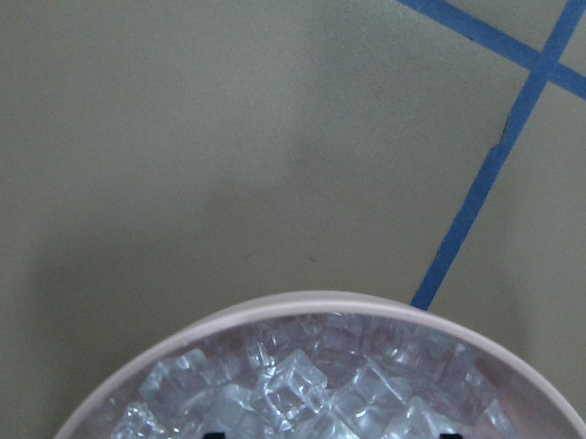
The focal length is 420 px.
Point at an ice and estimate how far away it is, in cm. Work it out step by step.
Pixel: (289, 398)
Edge pixels: (264, 418), (317, 369)
Size in the image = √((317 - 264)² + (418 - 369)²) = 72 px
Real size ≈ 3.0 cm
Depth = focal length · real size / size in the image = 420 · 3.0 / 72 = 17.5 cm
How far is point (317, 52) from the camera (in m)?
0.209
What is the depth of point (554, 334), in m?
0.229
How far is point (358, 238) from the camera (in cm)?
22.0
